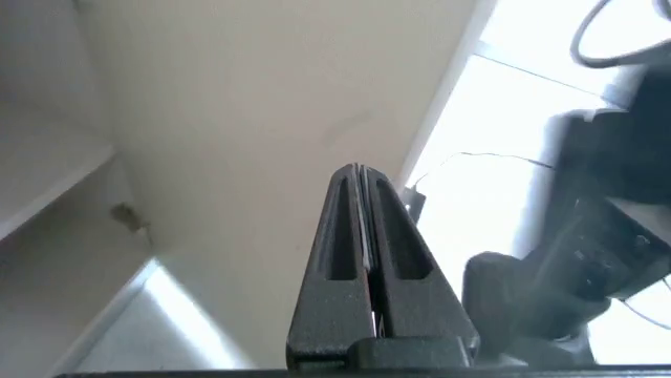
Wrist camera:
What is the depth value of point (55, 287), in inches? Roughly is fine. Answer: 23 inches
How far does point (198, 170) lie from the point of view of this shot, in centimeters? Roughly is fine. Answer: 47 centimeters
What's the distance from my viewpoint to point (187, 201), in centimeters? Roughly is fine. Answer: 53 centimeters
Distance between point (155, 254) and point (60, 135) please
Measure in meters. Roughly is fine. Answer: 0.29 meters
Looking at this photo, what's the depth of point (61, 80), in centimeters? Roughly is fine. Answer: 46 centimeters
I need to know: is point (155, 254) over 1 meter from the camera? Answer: no
